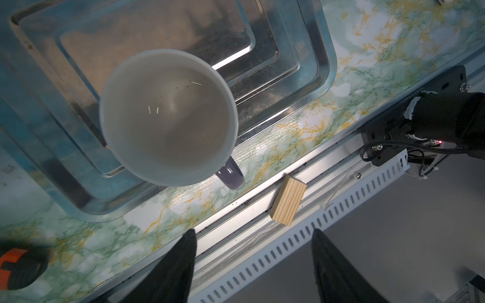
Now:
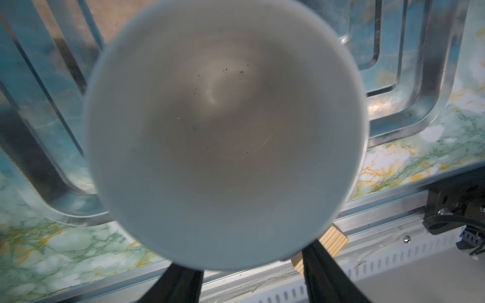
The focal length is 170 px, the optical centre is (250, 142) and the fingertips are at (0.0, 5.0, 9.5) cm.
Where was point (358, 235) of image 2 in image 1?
[319, 183]
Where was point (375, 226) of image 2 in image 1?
[330, 172]
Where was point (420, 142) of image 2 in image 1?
[336, 98]
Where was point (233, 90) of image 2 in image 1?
[184, 99]
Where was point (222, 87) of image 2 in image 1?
[179, 99]
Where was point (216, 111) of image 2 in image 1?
[180, 115]
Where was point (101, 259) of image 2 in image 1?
[124, 250]
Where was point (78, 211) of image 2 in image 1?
[102, 211]
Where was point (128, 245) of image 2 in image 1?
[143, 234]
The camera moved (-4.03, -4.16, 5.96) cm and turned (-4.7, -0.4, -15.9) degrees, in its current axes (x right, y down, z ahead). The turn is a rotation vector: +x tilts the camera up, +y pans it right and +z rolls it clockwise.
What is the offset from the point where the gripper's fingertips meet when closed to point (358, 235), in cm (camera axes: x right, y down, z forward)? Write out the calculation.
Same point in image 1: (319, 183)
Lens distortion: small
With the camera's turn undone = (319, 183) rotated by (4.7, 0.4, 15.9) degrees = (307, 186)
Shift in x = 307 − 358 = -51 px
Pixels from centre = 307 − 250 = 57 px
Depth = (focal length × move right − pixels from centre × move ahead) ÷ shift = (170 × (-4.03) − 57 × 5.96) ÷ (-51) = (-685.1 − 339.72) ÷ (-51) = -1024.82 ÷ (-51) = 20.1 cm
Right of the camera ≈ 12.8 cm
Down from the camera ≈ 10.4 cm
From the fingertips = (right, down, depth) − fingertips = (12.8, 10.4, 20.1) − (0.0, 5.0, 9.5) = (12.8, 5.4, 10.6) cm
Between the fingers? no
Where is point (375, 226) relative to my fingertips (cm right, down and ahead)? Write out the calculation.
Same point in image 1: (330, 172)
Lens distortion: small
With the camera's turn undone = (330, 172) rotated by (4.7, 0.4, 15.9) degrees = (321, 179)
Shift in x = 321 − 375 = -54 px
Pixels from centre = 321 − 250 = 71 px
Depth = (focal length × move right − pixels from centre × move ahead) ÷ shift = (170 × (-4.03) − 71 × 5.96) ÷ (-54) = (-685.1 − 423.16) ÷ (-54) = -1108.26 ÷ (-54) = 20.5 cm
Right of the camera ≈ 15.0 cm
Down from the camera ≈ 9.6 cm
From the fingertips = (right, down, depth) − fingertips = (15.0, 9.6, 20.5) − (0.0, 5.0, 9.5) = (15.0, 4.6, 11.0) cm
Between the fingers? no
